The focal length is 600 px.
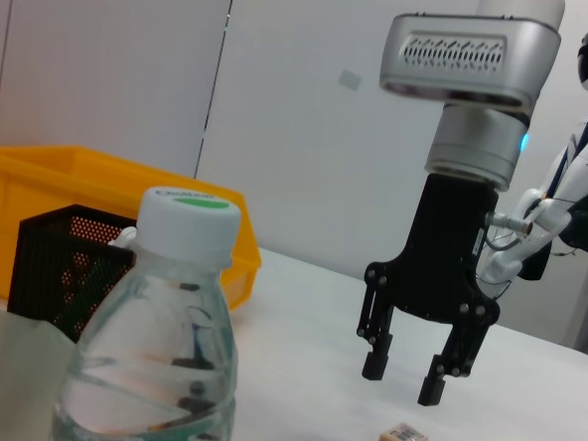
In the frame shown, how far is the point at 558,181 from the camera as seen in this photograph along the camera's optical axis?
2.031 m

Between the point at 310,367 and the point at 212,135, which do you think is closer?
the point at 310,367

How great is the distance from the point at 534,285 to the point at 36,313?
244.6cm

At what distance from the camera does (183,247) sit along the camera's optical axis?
18.0 centimetres

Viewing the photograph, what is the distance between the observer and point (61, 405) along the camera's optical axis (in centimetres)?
18.9

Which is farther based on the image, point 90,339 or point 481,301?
point 481,301

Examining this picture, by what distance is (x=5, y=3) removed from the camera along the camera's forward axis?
50.2 cm

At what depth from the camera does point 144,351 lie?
0.179 m

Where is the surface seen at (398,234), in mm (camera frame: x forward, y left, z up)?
(842, -145, -20)

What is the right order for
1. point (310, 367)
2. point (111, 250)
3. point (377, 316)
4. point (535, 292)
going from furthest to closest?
point (535, 292) → point (310, 367) → point (377, 316) → point (111, 250)

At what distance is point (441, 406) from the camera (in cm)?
50.7

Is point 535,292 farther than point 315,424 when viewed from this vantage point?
Yes

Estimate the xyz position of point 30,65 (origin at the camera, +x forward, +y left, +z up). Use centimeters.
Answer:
(54.6, 23.7, 14.0)

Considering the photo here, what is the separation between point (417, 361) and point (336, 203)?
0.319m

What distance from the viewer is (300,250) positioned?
88.7cm

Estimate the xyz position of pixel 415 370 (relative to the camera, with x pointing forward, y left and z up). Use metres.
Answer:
(0.569, -0.114, -0.141)

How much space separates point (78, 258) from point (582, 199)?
1.791 metres

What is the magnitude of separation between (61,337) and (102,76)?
15.20 inches

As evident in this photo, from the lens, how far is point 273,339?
560mm

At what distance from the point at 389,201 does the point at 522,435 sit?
1.324 ft

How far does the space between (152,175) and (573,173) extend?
1551 millimetres

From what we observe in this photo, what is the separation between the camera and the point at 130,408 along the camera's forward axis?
0.579 ft

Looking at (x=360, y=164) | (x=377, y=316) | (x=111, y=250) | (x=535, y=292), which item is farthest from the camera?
(x=535, y=292)
